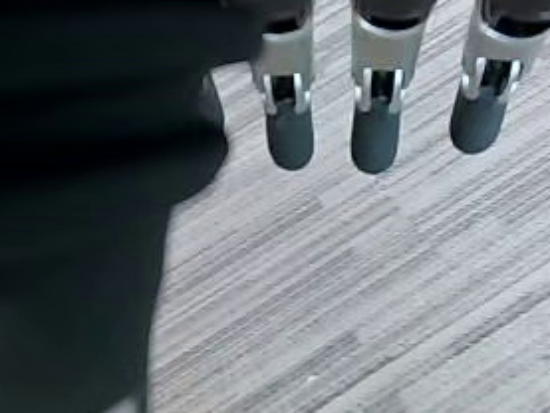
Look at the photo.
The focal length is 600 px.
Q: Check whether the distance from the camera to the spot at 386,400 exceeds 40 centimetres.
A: Yes
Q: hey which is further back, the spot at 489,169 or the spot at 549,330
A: I'd go with the spot at 489,169.
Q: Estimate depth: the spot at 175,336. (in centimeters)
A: It's roughly 83.6 centimetres from the lens.
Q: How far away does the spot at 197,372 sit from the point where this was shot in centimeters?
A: That's 79.8 centimetres.
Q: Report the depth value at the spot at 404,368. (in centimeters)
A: It's 71.7 centimetres away.
